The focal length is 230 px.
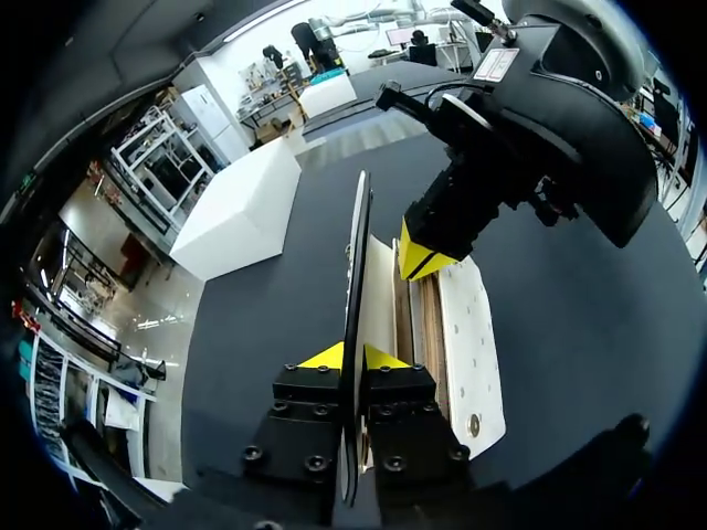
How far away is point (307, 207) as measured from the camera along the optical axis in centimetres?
59.6

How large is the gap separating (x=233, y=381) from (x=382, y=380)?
16.38 inches

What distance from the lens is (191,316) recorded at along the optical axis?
2.020 m

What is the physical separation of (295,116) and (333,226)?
15.372 feet

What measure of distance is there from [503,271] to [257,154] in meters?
0.709

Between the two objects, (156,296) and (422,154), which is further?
(156,296)

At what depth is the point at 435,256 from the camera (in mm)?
154

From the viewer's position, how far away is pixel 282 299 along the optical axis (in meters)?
0.440

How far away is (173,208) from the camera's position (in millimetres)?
2517

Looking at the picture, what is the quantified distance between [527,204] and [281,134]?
16.426ft

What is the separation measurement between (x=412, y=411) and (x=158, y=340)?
3.297m

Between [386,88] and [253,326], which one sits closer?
[386,88]

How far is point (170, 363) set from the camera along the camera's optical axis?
69.01 inches

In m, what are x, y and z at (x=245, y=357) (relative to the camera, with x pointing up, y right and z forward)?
(-0.181, -0.206, 0.390)

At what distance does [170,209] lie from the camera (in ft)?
8.187

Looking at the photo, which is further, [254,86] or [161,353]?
[254,86]

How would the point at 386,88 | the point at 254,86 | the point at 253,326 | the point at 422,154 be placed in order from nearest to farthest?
the point at 386,88, the point at 253,326, the point at 422,154, the point at 254,86

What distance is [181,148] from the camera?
2702mm

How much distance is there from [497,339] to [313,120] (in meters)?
1.337

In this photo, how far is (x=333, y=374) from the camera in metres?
0.085

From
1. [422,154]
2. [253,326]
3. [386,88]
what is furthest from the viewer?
[422,154]

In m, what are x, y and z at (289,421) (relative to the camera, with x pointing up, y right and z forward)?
(-0.054, -0.022, 0.065)

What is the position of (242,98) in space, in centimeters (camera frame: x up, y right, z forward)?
(361.9, -243.8, 378.4)
